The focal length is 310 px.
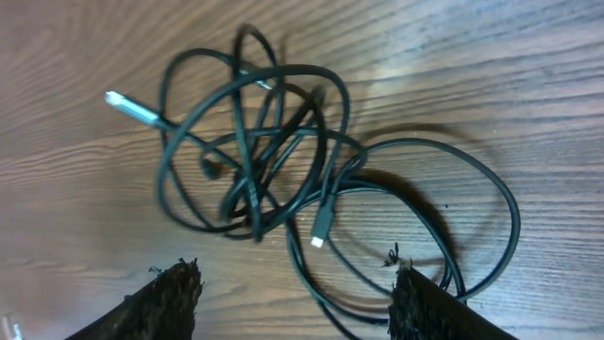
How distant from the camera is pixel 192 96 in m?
0.255

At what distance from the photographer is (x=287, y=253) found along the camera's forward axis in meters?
0.255

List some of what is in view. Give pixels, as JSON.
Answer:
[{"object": "silvery plug", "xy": [132, 108]}, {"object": "cables", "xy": [255, 179]}]

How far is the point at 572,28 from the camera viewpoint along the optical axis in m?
0.142

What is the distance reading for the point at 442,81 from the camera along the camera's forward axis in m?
0.172

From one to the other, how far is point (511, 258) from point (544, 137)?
73mm

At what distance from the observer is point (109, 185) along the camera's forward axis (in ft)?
1.125

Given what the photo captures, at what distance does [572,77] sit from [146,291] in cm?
19.8

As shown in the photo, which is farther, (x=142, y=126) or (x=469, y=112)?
(x=142, y=126)

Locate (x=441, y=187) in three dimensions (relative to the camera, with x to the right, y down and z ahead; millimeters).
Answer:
(87, 12, 187)

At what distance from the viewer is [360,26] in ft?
0.601

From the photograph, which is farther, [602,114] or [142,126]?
[142,126]

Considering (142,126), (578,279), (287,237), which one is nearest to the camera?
(578,279)

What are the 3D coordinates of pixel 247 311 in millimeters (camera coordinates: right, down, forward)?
(-50, 139, 297)

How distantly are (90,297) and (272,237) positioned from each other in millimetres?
361

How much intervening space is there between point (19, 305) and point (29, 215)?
0.858 feet

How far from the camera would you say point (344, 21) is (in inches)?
7.33

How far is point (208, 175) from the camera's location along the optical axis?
0.847 ft
